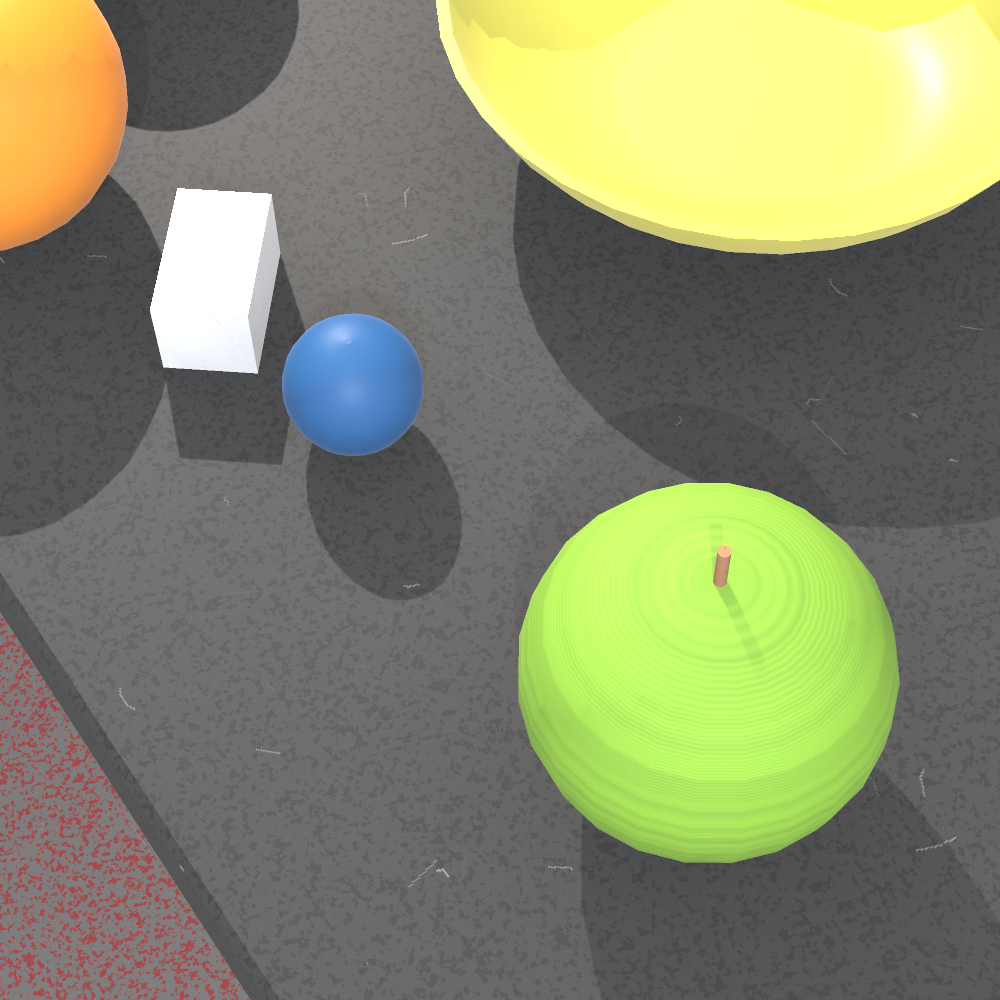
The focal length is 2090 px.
What depth does the camera see the block seen at (216,281) at? Use centimeters. Answer: 47.6 centimeters.
Okay, how far behind the spot at pixel (754,483) does the spot at pixel (176,939) sit? Use centimeters. Answer: 82.8 centimeters.
For this image, determine the depth of the spot at pixel (828,555). Use centimeters. Answer: 38.7 centimeters.
What is the direct line distance between the block seen at (216,281) and the ball seen at (353,384)? Use centimeters. Answer: 4.8 centimeters.
Range to the ball seen at (353,384)? Use centimeters. Answer: 45.1 centimeters.
From the camera, how far is the spot at pixel (127,332)? Use centimeters. Answer: 49.5 centimeters.
how far away is the spot at pixel (933,907) from the camera in this shot
Use centimeters. Answer: 41.4 centimeters.
